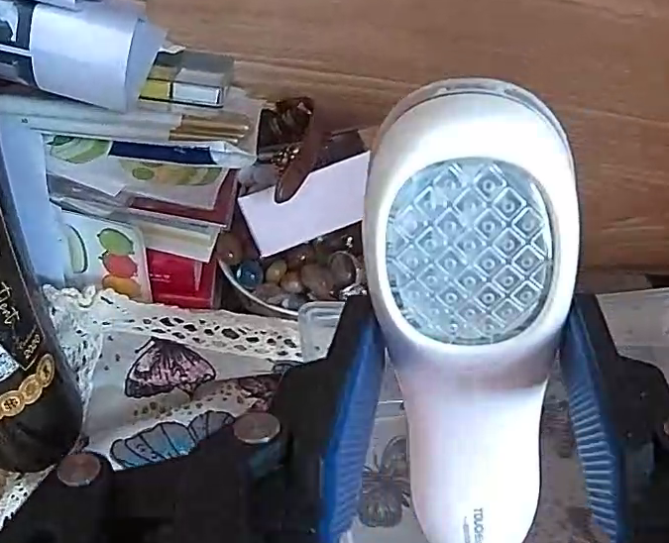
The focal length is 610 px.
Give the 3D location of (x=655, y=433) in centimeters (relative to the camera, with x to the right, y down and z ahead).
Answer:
(4.3, 2.4, 7.4)

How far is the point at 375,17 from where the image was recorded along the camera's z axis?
0.310 meters

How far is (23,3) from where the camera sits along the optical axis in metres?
0.182

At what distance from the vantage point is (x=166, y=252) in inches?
10.93

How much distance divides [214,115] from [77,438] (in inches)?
6.89

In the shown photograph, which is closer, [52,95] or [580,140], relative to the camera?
[52,95]

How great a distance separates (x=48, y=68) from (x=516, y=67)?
258 millimetres

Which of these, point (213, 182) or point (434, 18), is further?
point (434, 18)

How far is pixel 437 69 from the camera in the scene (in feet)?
1.090

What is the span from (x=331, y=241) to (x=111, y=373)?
0.140 m

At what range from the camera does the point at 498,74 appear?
334mm

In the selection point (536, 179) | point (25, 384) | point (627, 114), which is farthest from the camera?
point (627, 114)

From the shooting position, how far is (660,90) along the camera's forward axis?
1.113ft

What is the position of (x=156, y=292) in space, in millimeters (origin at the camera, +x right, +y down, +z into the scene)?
(-88, 13, 290)

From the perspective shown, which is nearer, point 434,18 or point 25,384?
point 25,384

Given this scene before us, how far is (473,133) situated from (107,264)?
0.215 m

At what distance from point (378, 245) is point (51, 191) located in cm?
17.8

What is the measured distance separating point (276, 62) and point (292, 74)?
0.040 ft

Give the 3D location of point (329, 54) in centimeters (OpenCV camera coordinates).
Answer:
(-0.5, -12.0, 32.5)

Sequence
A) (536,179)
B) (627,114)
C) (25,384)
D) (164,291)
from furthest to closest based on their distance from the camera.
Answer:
(627,114) → (164,291) → (25,384) → (536,179)

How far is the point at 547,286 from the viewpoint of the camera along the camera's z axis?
4.05 inches

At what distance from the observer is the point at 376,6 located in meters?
0.306

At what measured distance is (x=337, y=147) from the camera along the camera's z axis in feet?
0.980
